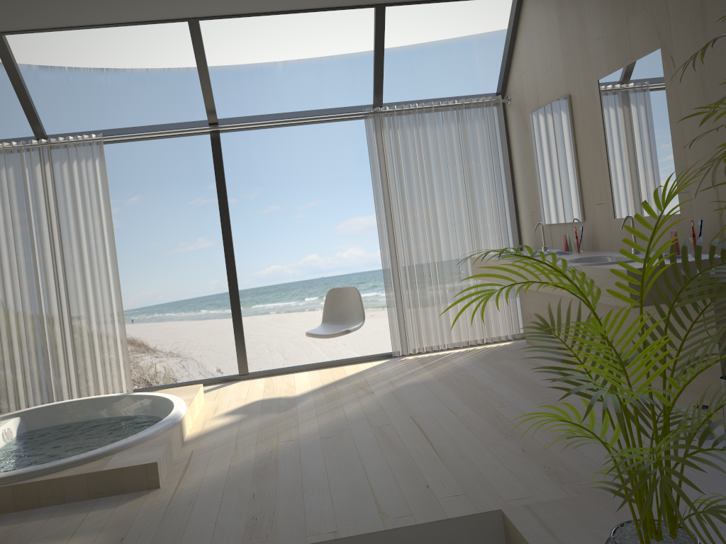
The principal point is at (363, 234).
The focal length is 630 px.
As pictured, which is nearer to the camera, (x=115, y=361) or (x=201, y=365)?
(x=115, y=361)

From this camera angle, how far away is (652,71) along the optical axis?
3.33 meters

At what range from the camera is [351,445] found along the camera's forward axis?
3223 millimetres

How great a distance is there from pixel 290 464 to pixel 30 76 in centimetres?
1321

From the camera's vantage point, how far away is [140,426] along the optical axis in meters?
4.01

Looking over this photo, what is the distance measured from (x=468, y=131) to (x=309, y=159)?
10.4 m

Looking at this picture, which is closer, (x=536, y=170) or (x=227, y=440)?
(x=227, y=440)

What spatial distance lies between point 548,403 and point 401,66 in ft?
42.4

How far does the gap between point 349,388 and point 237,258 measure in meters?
11.2

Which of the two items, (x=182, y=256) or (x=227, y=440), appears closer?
(x=227, y=440)

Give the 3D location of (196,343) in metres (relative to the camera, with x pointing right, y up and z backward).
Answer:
(-3.94, -2.58, -14.89)

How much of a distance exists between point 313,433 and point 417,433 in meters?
0.61

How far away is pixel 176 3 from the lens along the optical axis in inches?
165

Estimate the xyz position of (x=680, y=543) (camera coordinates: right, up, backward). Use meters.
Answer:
(0.80, -0.78, -1.58)

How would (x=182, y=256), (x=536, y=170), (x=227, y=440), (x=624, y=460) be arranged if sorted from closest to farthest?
1. (x=624, y=460)
2. (x=227, y=440)
3. (x=536, y=170)
4. (x=182, y=256)

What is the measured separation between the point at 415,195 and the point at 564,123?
4.63ft

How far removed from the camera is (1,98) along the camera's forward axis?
42.9 feet

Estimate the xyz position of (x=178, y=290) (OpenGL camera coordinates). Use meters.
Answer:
(-4.35, -1.31, -14.79)

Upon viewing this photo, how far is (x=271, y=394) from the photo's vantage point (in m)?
4.54

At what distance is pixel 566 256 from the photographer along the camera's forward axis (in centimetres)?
400

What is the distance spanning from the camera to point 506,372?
4.34m

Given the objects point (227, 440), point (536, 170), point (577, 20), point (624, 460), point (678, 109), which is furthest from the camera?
point (536, 170)

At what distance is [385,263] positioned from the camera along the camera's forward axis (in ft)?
17.1
